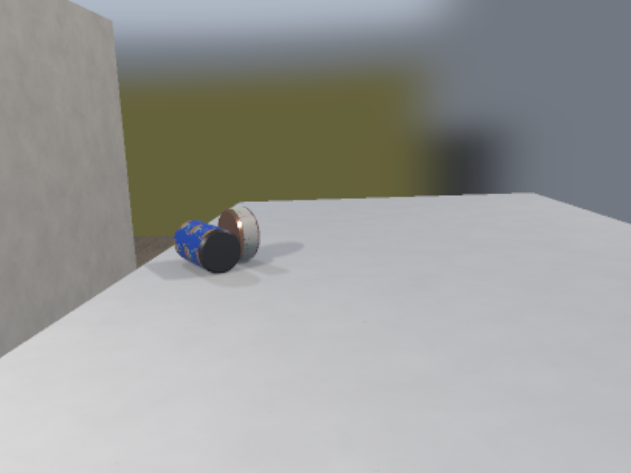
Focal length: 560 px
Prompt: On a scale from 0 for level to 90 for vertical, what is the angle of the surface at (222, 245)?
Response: 90 degrees

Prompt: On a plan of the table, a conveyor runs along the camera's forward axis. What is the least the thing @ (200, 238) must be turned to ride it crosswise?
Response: 58 degrees

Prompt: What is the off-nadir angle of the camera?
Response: 80 degrees

